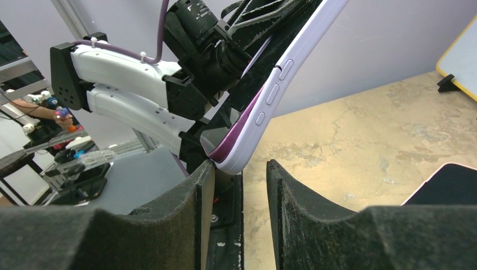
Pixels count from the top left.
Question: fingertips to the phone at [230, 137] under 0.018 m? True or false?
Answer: False.

